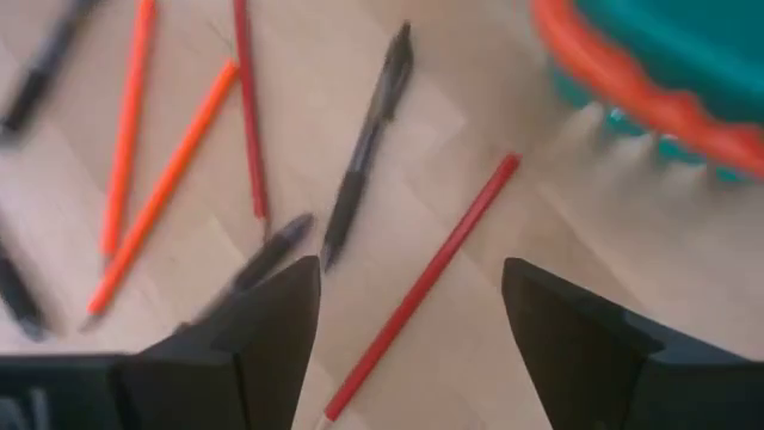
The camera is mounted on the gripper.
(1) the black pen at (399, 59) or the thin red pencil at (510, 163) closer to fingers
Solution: the thin red pencil
